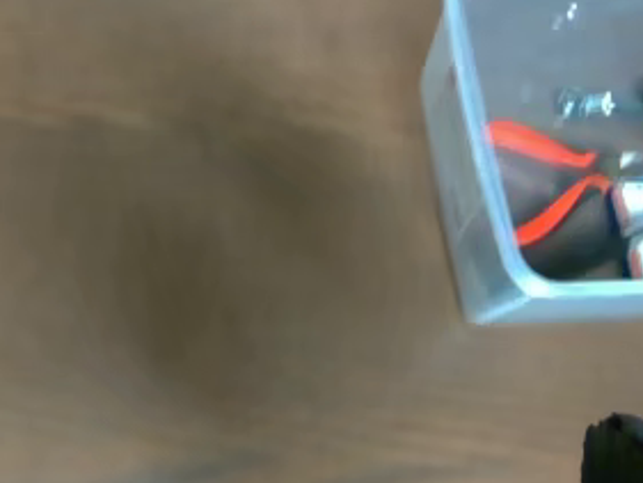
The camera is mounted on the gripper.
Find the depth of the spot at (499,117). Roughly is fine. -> Approx. 19 in
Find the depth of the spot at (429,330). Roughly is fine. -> Approx. 16 in
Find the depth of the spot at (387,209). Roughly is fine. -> Approx. 17 in
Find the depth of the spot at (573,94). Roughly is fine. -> Approx. 19 in
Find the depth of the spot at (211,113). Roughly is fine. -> Approx. 17 in
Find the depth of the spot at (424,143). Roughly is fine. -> Approx. 18 in
